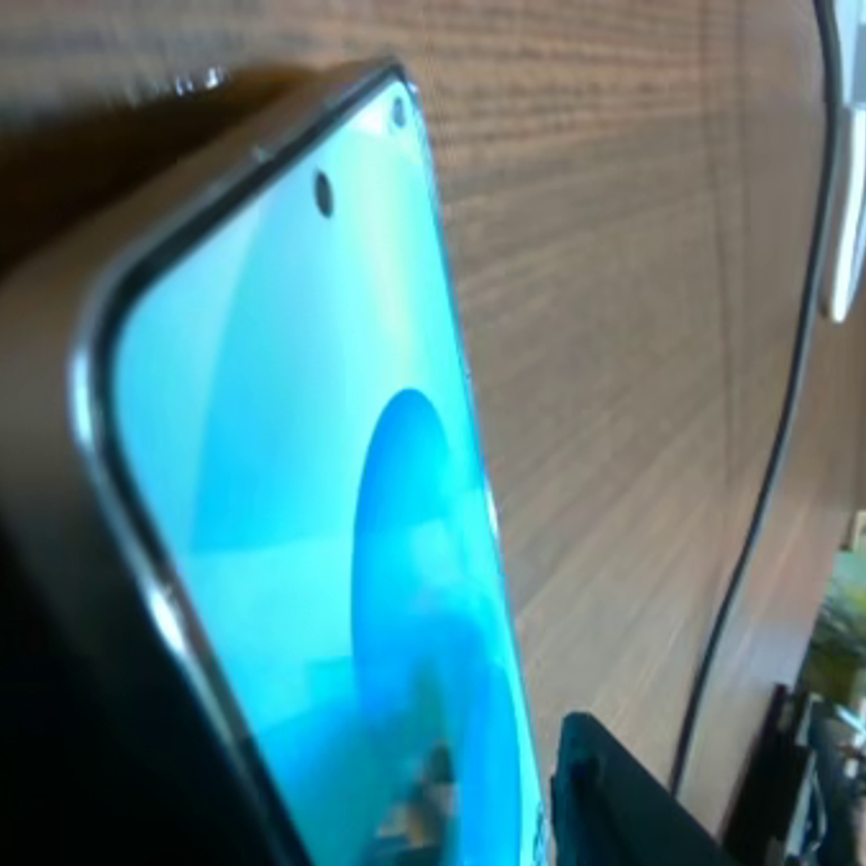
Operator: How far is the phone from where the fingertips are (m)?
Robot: 0.058
